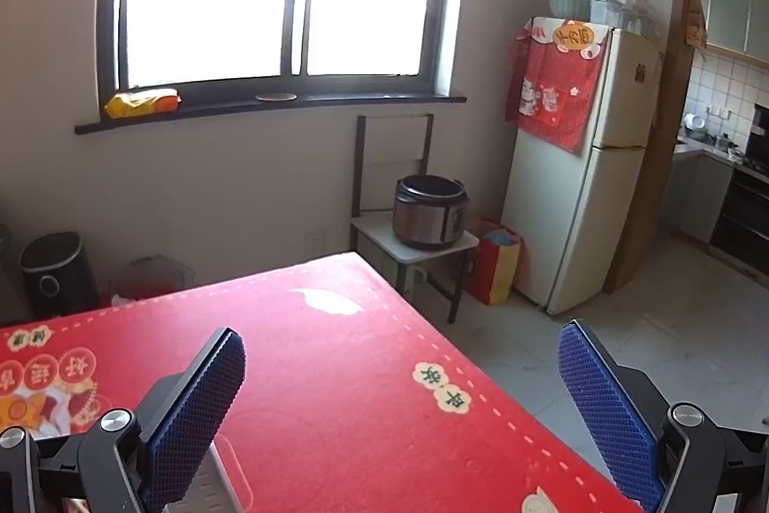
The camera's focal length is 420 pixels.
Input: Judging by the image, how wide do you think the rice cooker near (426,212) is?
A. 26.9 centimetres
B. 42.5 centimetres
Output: A. 26.9 centimetres
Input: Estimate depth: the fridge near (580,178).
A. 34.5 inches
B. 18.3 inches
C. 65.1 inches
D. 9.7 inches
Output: C. 65.1 inches
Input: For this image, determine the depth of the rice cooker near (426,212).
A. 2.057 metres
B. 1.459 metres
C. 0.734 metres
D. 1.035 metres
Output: B. 1.459 metres
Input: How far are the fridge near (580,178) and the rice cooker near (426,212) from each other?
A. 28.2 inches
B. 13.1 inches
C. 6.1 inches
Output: A. 28.2 inches
